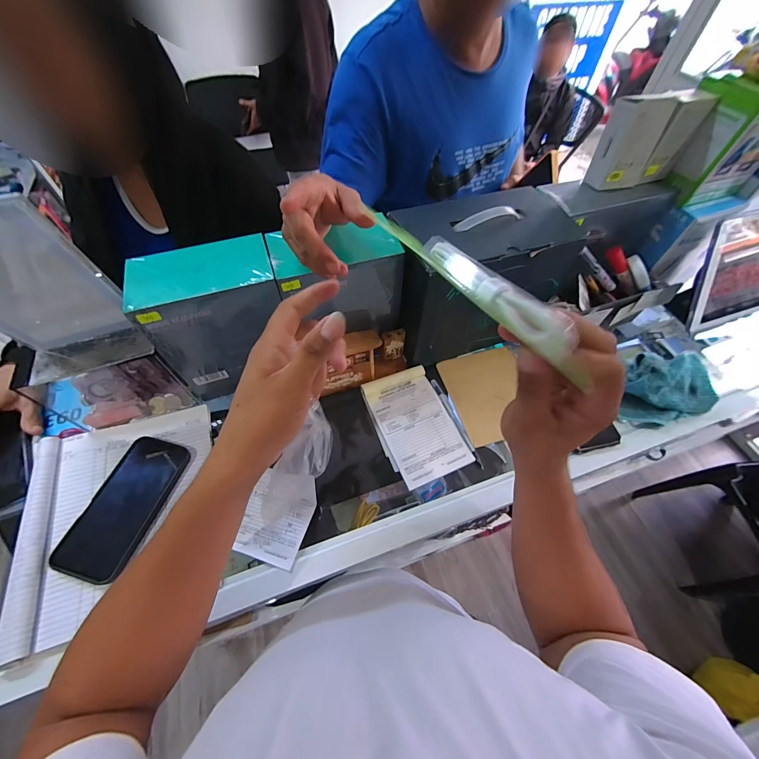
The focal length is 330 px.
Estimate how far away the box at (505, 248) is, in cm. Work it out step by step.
Edges: (403, 277), (576, 277)
True span ≈ 27.2 cm
Apparent span = 576 − 403 = 173 px
Depth = focal length × true span / apparent span = 330 × 27.2 / 173 = 51.9 cm
